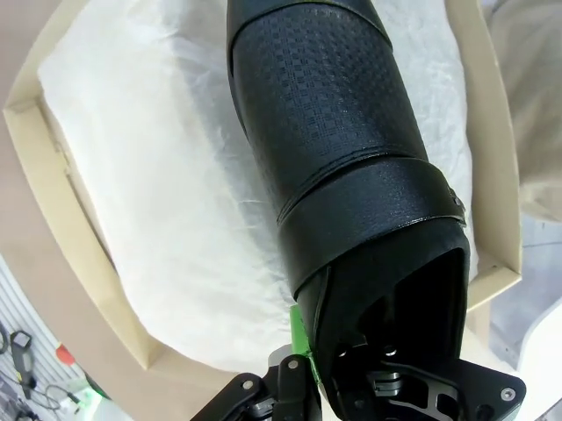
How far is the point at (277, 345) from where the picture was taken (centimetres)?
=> 23.6 centimetres
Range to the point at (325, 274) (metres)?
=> 0.092 metres
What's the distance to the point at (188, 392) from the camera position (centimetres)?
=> 40.8 centimetres
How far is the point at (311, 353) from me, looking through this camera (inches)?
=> 4.0 inches
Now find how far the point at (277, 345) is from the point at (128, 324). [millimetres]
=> 202 millimetres
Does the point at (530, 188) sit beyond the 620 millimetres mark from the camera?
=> no
